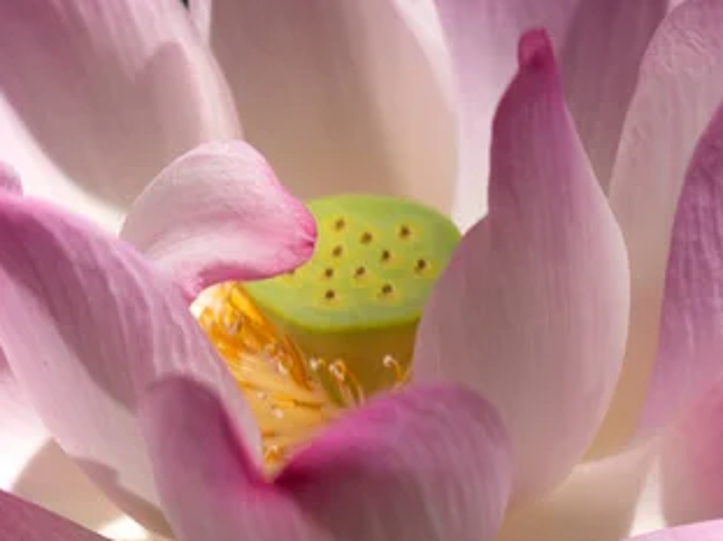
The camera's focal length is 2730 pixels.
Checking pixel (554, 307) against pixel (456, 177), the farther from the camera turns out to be pixel (456, 177).
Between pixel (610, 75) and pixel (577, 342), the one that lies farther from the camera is pixel (610, 75).
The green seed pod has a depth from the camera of 41.1 centimeters.
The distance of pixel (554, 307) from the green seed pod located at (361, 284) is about 5.8 centimeters.
